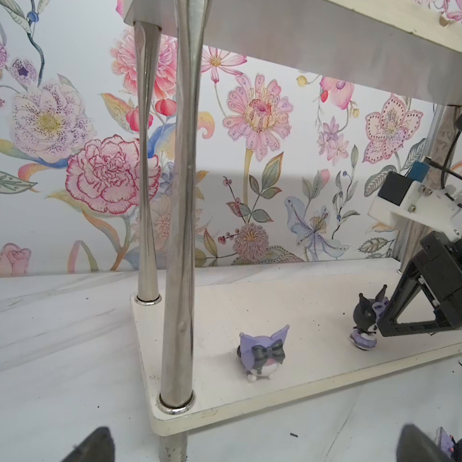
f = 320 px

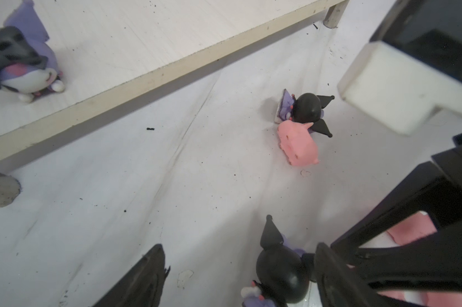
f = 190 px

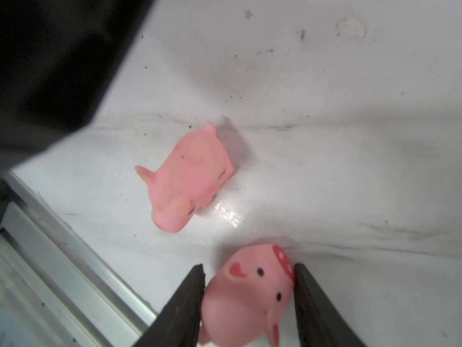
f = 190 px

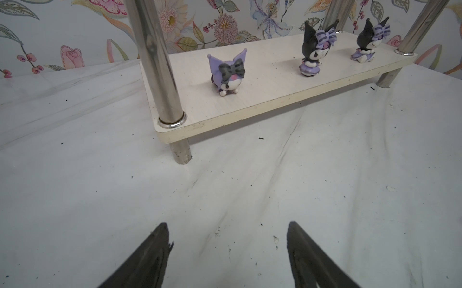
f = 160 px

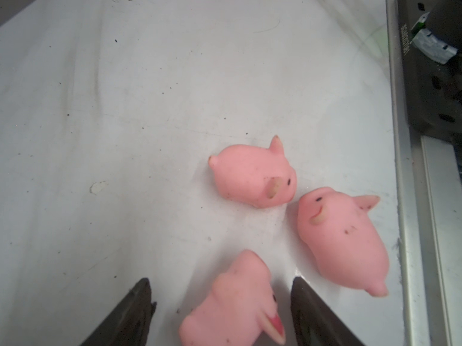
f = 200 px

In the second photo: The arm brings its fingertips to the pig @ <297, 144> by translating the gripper 5.5 centimeters to the right, 1.2 centimeters up and 9.8 centimeters forward.
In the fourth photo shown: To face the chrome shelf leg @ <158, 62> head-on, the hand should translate 5.5 centimeters to the left and 8.1 centimeters up.
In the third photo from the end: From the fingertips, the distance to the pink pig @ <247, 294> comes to 1.4 centimeters.
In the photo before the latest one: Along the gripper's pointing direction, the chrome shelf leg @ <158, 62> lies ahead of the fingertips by 8.2 centimeters.
